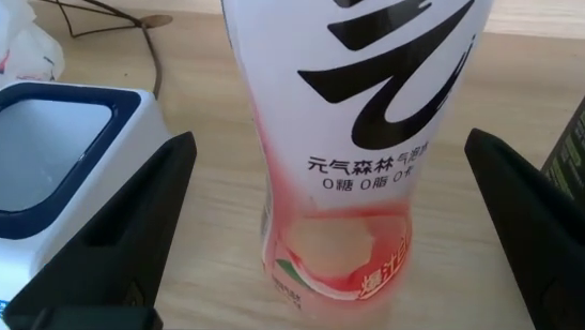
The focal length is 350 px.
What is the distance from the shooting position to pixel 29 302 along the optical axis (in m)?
0.06

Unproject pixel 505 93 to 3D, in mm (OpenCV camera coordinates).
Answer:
(180, -60, 286)

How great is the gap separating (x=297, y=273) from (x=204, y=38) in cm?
35.1

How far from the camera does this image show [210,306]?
17.1cm

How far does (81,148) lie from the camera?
0.555 ft

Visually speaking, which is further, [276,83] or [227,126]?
[227,126]

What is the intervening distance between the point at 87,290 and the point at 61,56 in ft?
1.17

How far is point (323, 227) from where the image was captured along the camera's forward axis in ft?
0.36

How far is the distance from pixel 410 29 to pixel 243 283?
0.15 meters

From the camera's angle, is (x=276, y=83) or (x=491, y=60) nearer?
(x=276, y=83)

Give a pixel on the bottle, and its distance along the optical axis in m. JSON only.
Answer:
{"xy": [357, 124], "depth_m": 0.078}

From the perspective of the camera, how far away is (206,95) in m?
0.31

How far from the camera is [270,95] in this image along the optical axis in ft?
0.25

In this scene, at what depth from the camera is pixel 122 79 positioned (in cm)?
34.7

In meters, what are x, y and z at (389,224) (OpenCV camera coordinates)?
(0.032, 0.019, 0.113)

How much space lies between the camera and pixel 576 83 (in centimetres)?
29.8

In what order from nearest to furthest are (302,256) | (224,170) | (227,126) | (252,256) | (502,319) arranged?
(302,256), (502,319), (252,256), (224,170), (227,126)

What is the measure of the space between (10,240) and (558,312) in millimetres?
175
